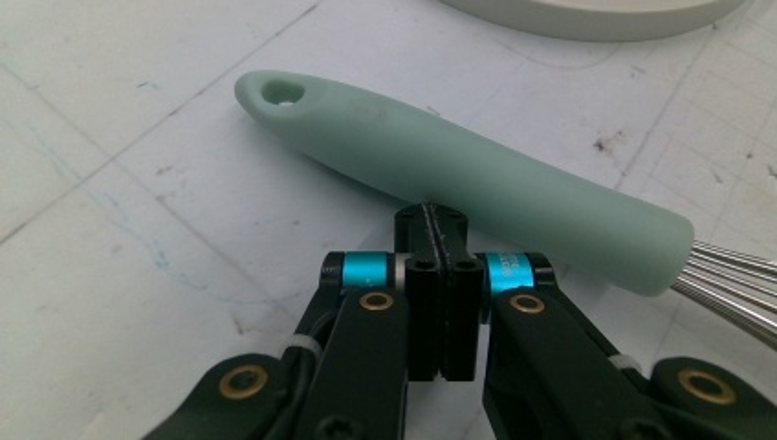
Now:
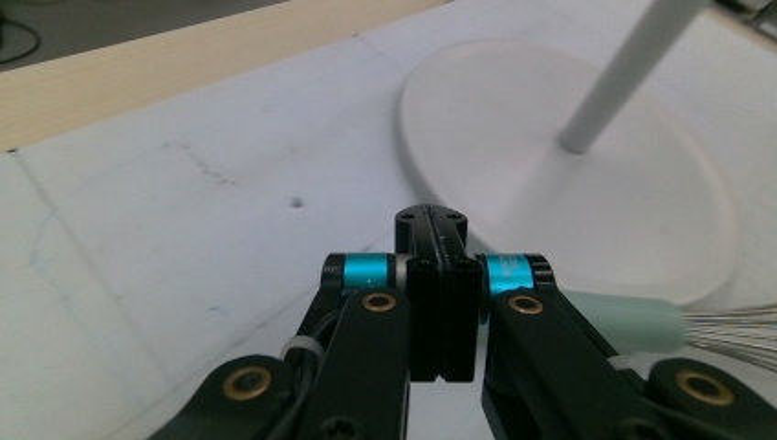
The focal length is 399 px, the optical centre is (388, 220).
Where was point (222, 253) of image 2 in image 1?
[145, 36]
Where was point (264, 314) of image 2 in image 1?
[201, 86]
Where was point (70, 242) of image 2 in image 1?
out of view
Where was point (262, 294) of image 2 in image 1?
[196, 67]
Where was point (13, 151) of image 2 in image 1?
out of view
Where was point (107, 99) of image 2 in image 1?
out of view
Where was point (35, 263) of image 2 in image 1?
out of view
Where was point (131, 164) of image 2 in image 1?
out of view
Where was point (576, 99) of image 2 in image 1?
out of view
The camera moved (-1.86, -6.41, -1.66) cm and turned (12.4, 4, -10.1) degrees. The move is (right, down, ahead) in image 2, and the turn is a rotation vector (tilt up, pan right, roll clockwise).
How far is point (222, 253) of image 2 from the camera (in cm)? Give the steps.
Match in image 1: (145, 36)
Lens distortion: small
Without the rotation = (145, 36) rotated by (-12.4, -4, 10.1) degrees = (155, 88)
Shift in y = 88 - 253 = -165 px
Pixels from centre = 88 - 220 = -132 px
Depth = (focal length · move down - pixels from centre · move ahead) / shift = (399 · (-6.41) - (-132) · (-1.66)) / (-165) = (-2557.59 - 219.12) / (-165) = -2776.71 / (-165) = 16.8 cm
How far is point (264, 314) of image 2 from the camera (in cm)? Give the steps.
Match in image 1: (201, 86)
Lens distortion: small
Without the rotation = (201, 86) rotated by (-12.4, -4, 10.1) degrees = (196, 142)
Shift in y = 142 - 314 = -172 px
Pixels from centre = 142 - 220 = -78 px
Depth = (focal length · move down - pixels from centre · move ahead) / shift = (399 · (-6.41) - (-78) · (-1.66)) / (-172) = (-2557.59 - 129.48) / (-172) = -2687.07 / (-172) = 15.6 cm
